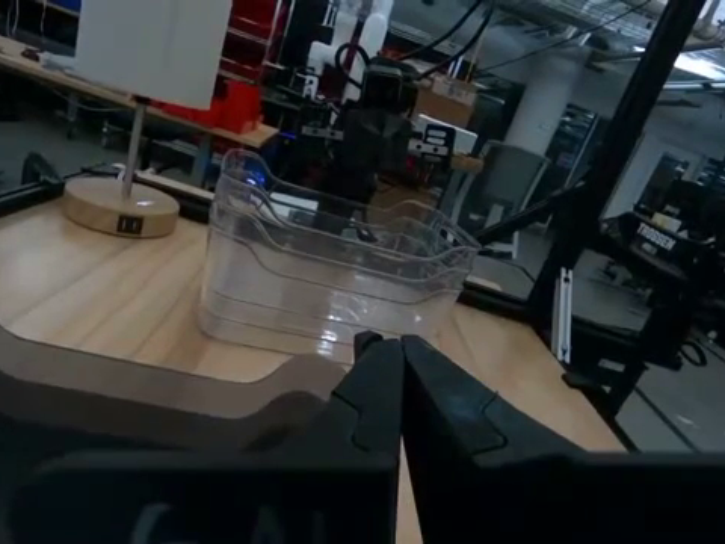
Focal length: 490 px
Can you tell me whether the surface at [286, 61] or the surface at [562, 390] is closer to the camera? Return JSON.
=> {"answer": "surface at [562, 390]"}
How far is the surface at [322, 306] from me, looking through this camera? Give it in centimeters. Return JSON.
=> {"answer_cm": 44.4}
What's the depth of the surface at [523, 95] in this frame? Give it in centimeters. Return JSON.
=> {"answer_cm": 469.6}
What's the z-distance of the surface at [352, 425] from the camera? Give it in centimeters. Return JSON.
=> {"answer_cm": 6.6}
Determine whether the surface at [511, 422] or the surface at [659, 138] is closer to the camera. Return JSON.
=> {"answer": "surface at [511, 422]"}
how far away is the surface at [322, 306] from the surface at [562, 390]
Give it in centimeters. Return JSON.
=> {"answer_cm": 34.9}
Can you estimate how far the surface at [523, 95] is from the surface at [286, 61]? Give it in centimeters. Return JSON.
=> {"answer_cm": 253.4}
